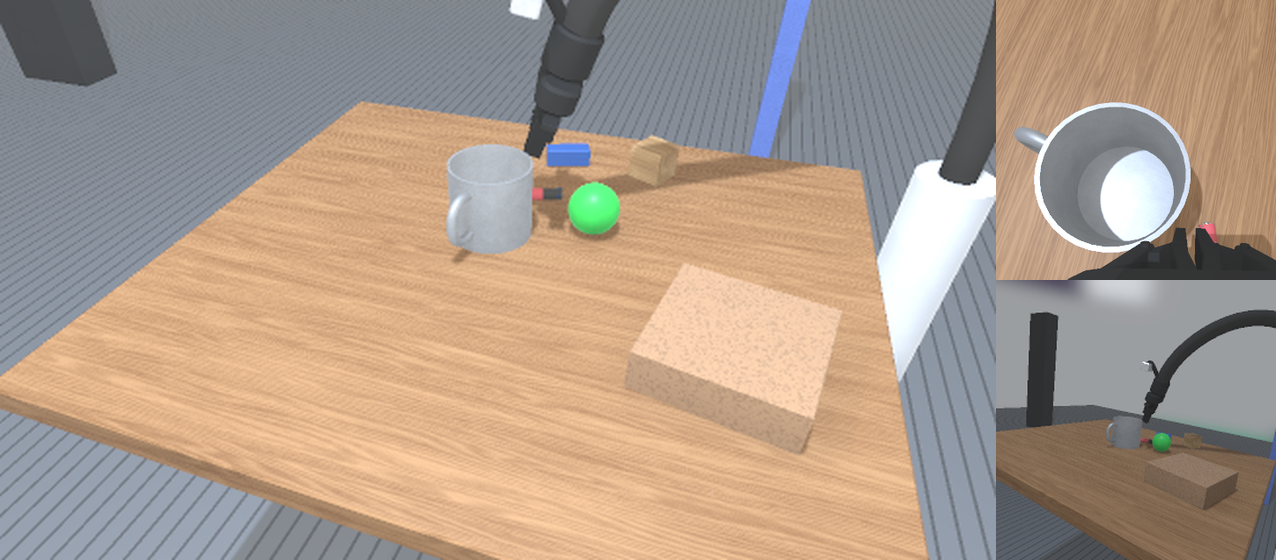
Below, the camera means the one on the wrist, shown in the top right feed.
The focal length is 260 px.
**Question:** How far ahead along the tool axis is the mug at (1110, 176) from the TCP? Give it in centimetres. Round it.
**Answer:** Around 8 cm forward.

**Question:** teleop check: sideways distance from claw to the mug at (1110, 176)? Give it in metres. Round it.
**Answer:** Looks like 0.07 m to the left.

